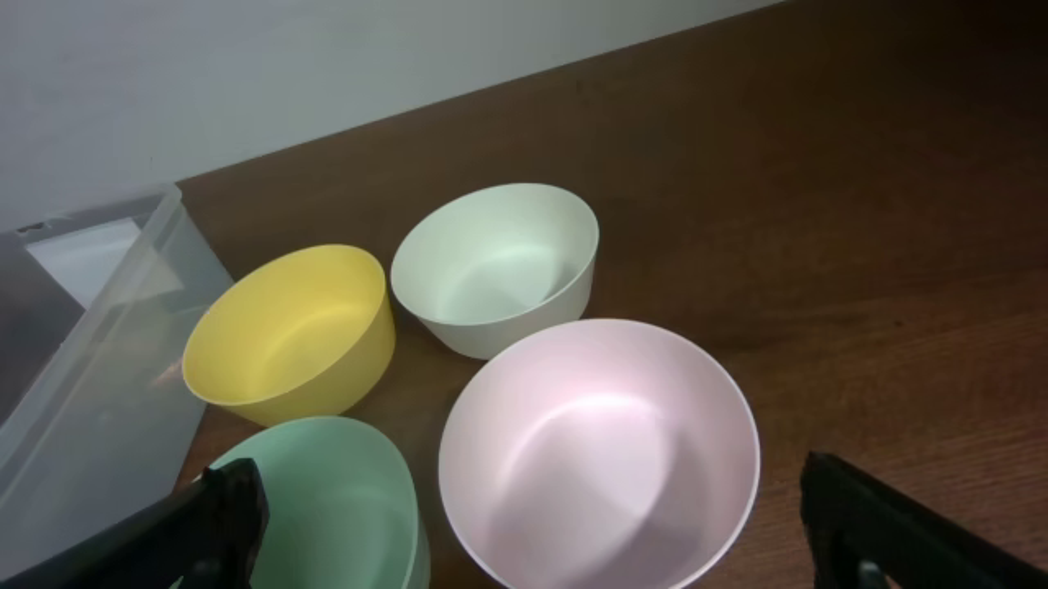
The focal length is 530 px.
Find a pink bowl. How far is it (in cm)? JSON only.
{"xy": [598, 450], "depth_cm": 24.4}
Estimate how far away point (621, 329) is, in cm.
23.7
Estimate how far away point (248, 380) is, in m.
0.323
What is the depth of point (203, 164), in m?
0.599
